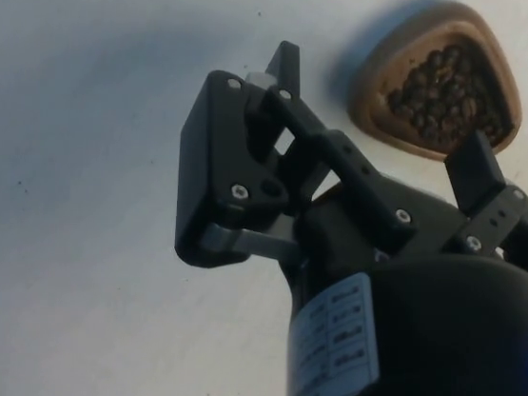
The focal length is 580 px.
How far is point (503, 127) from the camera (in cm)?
30.7
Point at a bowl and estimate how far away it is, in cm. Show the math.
Position in the image: (435, 82)
Endpoints: (361, 128), (506, 60)
Apparent span = sqrt((506 - 361)^2 + (128 - 60)^2) = 160 px
Physical span: about 7.7 cm
Distance from the camera = focal length * physical span / apparent span = 580 * 7.7 / 160 = 27.9 cm
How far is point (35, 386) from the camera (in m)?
0.447
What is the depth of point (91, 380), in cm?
44.8
